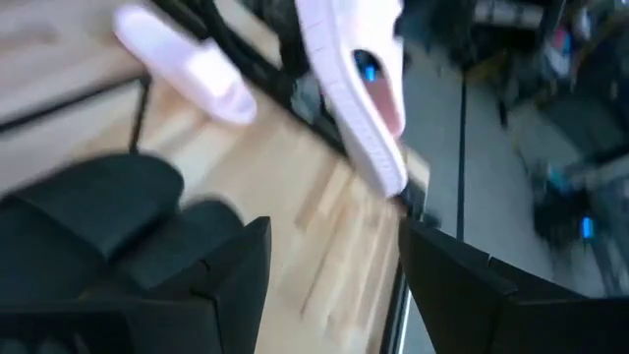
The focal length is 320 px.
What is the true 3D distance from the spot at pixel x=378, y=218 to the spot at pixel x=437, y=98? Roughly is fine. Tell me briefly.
Going straight from the spot at pixel x=378, y=218 to the spot at pixel x=437, y=98 covers 119in.
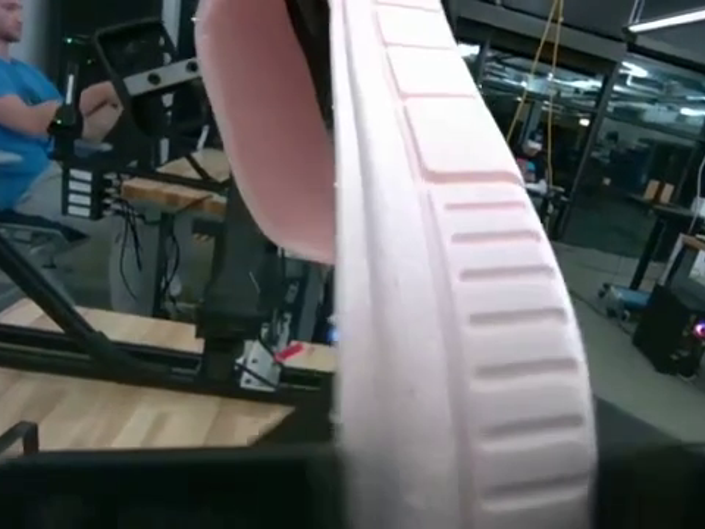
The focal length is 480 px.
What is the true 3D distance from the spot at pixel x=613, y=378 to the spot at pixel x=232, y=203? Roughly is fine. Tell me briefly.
Going straight from the spot at pixel x=613, y=378 to the spot at pixel x=232, y=203 covers 112in.
